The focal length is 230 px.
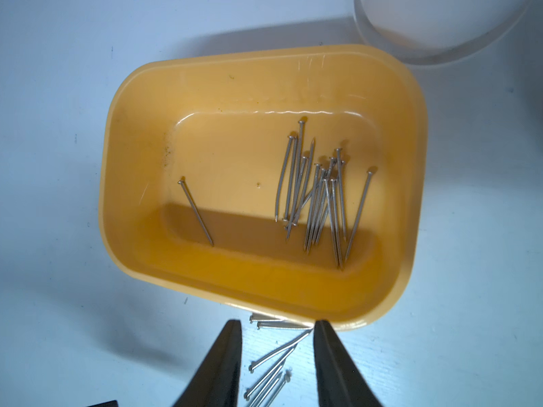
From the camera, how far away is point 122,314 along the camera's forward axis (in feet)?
0.912

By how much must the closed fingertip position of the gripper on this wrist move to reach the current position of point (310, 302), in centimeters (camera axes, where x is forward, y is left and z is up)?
(6.6, -2.5, -1.6)

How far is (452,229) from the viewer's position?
0.174 meters

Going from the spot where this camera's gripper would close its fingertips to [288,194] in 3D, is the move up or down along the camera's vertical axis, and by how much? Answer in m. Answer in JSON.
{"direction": "up", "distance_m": 0.058}

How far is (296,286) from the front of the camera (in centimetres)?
18.4

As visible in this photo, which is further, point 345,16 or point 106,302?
point 106,302

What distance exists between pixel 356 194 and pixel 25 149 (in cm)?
46.0

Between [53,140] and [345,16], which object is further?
[53,140]

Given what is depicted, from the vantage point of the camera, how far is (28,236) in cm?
33.6

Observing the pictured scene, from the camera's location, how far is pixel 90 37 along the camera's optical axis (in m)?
0.301

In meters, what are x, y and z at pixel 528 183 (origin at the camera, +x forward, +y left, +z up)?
(0.160, -0.185, 0.013)

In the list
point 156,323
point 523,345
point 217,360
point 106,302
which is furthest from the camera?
point 106,302

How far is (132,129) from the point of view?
212 millimetres

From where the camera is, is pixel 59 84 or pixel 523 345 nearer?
pixel 523 345

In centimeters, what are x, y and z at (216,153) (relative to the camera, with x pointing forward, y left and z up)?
(23.5, 5.6, 4.8)

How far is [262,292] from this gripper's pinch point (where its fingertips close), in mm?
77

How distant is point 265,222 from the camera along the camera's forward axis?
21.9 centimetres

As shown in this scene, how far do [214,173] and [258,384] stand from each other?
197 mm

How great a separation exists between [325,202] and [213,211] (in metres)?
0.114

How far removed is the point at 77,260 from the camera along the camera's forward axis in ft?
0.998

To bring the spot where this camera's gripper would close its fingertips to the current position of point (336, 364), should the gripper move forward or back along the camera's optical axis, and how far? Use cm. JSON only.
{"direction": "back", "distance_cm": 2.6}

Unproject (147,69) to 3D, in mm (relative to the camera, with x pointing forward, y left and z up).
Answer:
(185, 99, 100)

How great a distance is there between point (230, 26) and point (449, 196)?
0.827ft

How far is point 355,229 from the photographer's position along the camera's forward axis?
192 mm

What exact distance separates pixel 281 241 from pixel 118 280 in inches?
8.37

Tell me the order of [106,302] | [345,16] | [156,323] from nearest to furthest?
1. [345,16]
2. [156,323]
3. [106,302]

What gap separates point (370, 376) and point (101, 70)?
43.3cm
